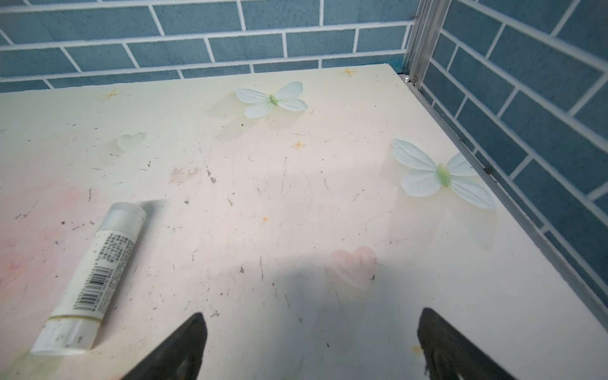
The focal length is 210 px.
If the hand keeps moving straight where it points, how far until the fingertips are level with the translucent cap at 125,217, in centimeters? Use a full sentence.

Along the gripper's pointing direction, the translucent cap at 125,217 lies ahead of the fingertips by 9.0 centimeters.

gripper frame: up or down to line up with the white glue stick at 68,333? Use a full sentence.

To aim directly at the white glue stick at 68,333, the end effector must shift, in its own frame, down.

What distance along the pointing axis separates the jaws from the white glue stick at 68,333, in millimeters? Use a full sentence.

Moving straight along its axis, the tool tip reaches the level of the white glue stick at 68,333 after 21 millimeters.

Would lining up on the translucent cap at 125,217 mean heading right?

No.

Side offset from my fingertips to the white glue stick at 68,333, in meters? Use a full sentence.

The lateral shift required before the jaws line up with the white glue stick at 68,333 is 0.145 meters left.

